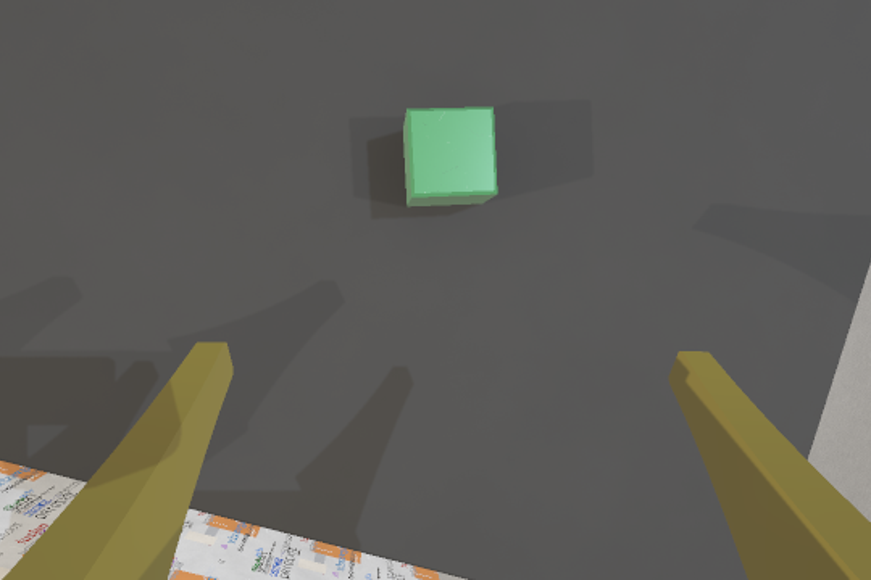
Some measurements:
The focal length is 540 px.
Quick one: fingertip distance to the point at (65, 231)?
The gap is 20.1 centimetres.
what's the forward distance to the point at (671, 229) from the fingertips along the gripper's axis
Roughly 13.4 centimetres ahead of the tips.
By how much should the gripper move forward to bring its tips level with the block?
The block: 11.1 centimetres.
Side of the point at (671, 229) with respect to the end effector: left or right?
My answer: right.
